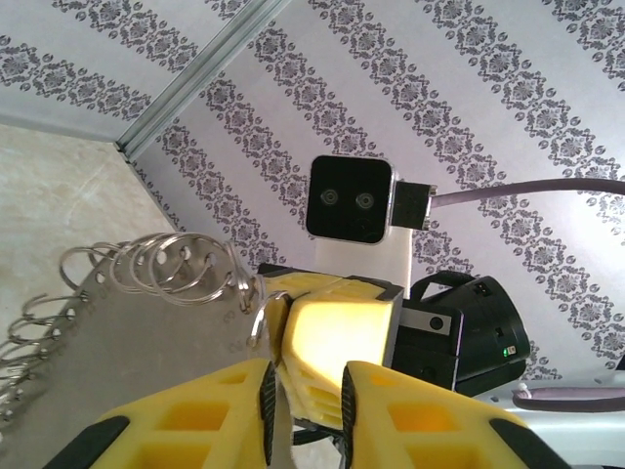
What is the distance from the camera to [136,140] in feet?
2.572

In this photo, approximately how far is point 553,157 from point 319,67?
0.427 meters

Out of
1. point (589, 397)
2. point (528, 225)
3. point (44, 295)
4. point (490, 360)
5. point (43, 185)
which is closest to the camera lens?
point (490, 360)

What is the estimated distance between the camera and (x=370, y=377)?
0.080 metres

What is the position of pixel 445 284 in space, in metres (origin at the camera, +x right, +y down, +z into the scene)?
(0.098, 0.033, 0.269)

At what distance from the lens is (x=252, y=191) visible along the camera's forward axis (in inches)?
29.77

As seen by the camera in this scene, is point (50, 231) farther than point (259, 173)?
No

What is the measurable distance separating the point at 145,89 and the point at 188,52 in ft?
0.351

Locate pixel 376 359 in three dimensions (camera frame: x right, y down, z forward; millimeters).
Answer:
(22, 37, 117)

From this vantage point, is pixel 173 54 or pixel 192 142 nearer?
pixel 173 54

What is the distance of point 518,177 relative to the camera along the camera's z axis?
638mm

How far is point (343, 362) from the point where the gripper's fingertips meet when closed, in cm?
2.1

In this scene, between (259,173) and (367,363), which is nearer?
(367,363)

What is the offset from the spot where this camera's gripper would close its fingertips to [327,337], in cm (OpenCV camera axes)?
(0.5, -0.6, 1.6)

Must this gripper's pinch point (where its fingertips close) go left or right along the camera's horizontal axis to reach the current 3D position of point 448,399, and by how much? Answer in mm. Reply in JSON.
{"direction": "right", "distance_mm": 26}

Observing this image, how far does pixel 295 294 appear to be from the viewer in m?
0.116

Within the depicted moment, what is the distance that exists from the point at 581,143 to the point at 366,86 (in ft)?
1.188

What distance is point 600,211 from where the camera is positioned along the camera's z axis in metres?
0.614

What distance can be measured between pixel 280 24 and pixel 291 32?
27 millimetres

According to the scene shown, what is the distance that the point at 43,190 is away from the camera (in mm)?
502

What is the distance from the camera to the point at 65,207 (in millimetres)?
515

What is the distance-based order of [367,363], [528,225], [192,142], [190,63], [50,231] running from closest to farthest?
[367,363]
[50,231]
[528,225]
[190,63]
[192,142]

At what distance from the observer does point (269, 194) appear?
2.453 feet

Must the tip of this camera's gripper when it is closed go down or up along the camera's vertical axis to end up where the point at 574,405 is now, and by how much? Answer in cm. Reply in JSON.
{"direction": "down", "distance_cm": 9.2}

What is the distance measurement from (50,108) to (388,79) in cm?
56.0

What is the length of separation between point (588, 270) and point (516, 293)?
11.6 cm

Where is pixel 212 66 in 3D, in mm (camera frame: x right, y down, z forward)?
(-181, -330, 739)
